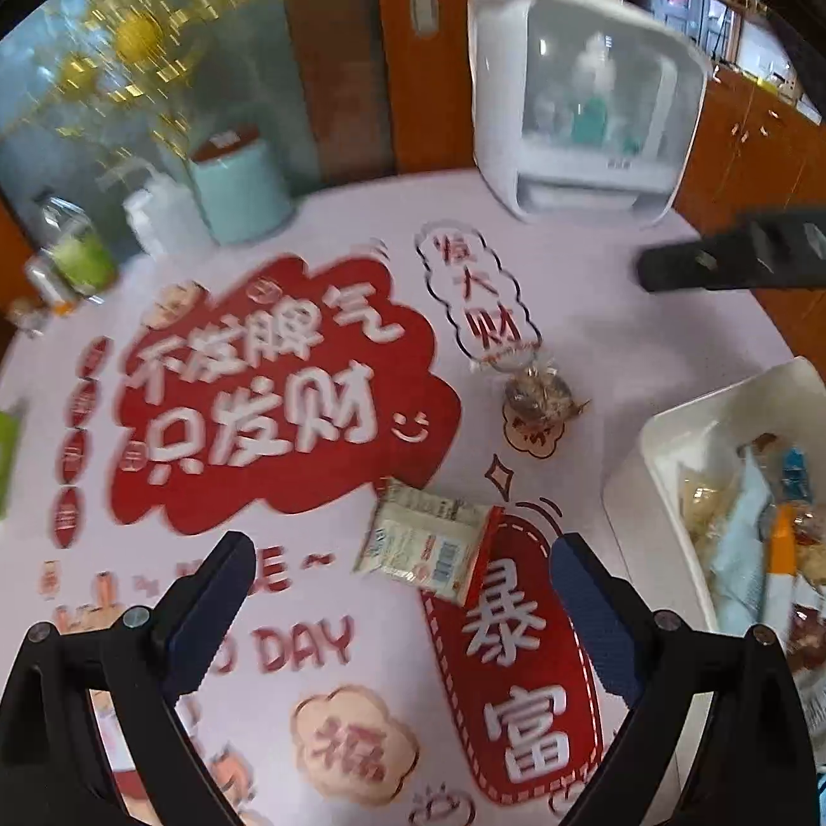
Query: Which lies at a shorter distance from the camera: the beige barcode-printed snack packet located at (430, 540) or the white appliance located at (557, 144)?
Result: beige barcode-printed snack packet
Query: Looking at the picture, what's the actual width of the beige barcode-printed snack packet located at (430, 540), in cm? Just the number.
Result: 7.7
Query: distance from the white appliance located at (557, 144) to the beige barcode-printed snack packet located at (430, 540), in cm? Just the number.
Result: 39.7
